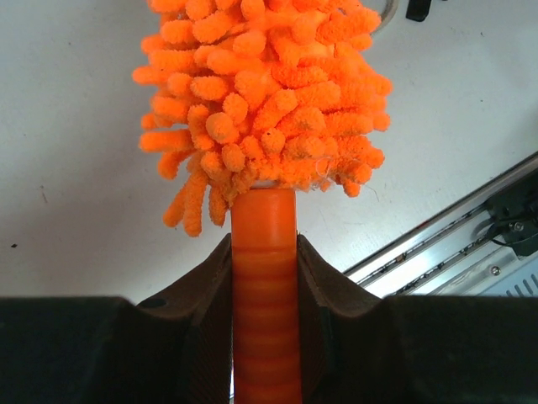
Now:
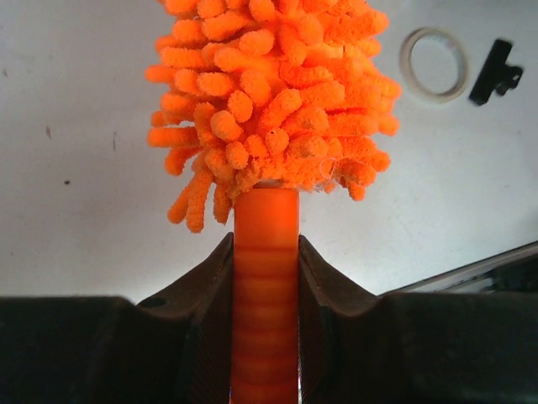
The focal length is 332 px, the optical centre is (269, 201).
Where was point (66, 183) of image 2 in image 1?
[14, 246]
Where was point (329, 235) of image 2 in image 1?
hidden
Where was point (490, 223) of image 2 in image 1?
[470, 149]
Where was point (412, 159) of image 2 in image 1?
hidden
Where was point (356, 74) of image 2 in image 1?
moved
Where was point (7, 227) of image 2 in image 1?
out of view
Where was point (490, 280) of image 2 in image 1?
[486, 213]
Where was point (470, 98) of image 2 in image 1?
[407, 16]
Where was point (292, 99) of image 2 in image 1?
moved
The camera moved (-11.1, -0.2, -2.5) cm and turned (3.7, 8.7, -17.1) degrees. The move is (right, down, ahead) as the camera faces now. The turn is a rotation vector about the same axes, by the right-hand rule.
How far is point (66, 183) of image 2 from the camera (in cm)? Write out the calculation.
Match in image 1: (14, 246)
Lens distortion: small
Without the rotation = (14, 246) rotated by (-3.7, -8.7, 17.1) degrees = (-84, 179)
Disparity in x = -84 - 66 = -150 px
Pixels from centre = -84 - 269 = -353 px
Depth = (focal length · move right - pixels from centre · move ahead) / disparity = (332 · (-11.1) - (-353) · (-2.5)) / (-150) = (-3685.2 - 882.5) / (-150) = -4567.7 / (-150) = 30.5 cm
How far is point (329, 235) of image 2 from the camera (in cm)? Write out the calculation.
Match in image 1: hidden, so can't triangulate
Estimated depth ≈ 35.4 cm
